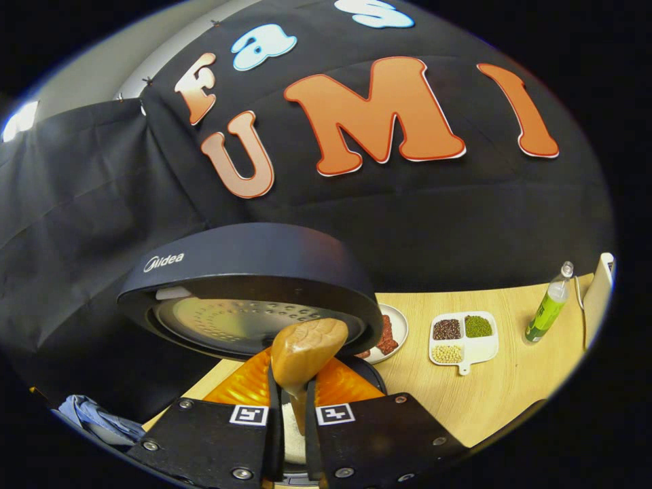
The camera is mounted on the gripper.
Question: Is pixel [254, 278] less than 20 centimetres from the camera? (yes/no)
Answer: yes

Question: Seen from the camera, which is farther off, the small plate at [396, 333] or the lid at [253, 278]?
Answer: the small plate

Question: Could you figure out which of pixel [140, 284] and pixel [155, 338] is farther away?
Answer: pixel [155, 338]

Question: Give me the range from the camera to the spoon at [308, 350]. [centimetres]
Answer: 9 centimetres

Question: Depth comparison between pixel [297, 104] and pixel [185, 337]: which is farther?
Answer: pixel [297, 104]

